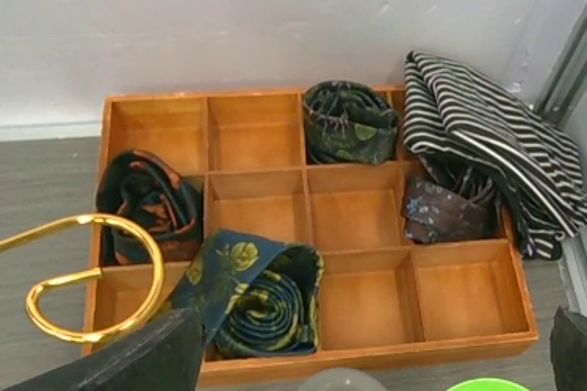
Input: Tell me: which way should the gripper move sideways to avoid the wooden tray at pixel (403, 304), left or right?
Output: left
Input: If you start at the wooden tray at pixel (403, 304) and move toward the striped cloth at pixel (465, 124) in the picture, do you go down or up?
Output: up
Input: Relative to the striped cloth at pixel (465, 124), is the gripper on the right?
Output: No
